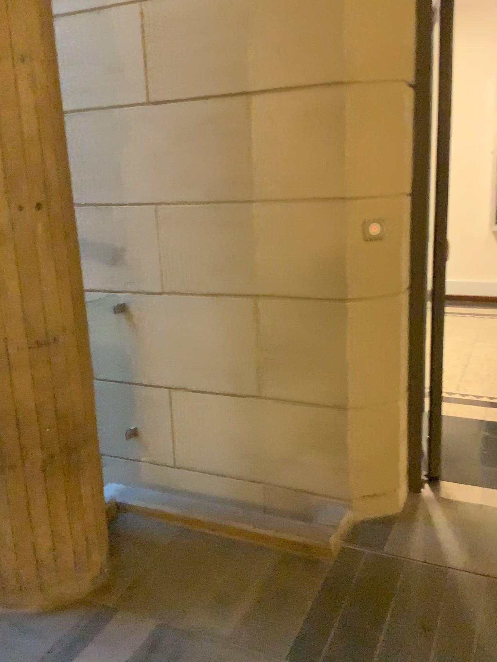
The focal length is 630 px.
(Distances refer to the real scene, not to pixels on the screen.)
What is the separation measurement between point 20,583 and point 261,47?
208 cm

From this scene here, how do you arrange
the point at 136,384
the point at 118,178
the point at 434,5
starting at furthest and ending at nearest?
the point at 136,384
the point at 118,178
the point at 434,5

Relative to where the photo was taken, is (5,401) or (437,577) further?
(437,577)

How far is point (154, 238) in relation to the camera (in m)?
2.69

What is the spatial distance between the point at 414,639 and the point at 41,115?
197 cm

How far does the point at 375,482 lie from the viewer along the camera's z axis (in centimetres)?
265

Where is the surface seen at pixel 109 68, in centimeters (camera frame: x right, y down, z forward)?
(-57, -108, 256)

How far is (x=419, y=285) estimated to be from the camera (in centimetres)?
260

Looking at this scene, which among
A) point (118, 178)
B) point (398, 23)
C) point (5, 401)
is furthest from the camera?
point (118, 178)

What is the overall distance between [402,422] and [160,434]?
109 centimetres

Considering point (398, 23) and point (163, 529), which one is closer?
point (398, 23)

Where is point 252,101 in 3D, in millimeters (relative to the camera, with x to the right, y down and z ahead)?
(16, -863, 2346)

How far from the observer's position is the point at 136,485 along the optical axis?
302 cm

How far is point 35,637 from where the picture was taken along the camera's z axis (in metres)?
2.06

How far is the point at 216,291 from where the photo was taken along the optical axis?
8.61 ft

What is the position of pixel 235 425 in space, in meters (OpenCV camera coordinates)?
(-0.06, 0.41, 2.76)

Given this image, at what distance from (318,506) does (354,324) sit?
0.78m

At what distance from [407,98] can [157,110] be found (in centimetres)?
98

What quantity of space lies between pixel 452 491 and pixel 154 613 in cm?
142

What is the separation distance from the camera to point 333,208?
233 centimetres

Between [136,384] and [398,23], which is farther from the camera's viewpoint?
[136,384]

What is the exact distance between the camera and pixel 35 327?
2.00m

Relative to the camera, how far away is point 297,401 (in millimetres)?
2599
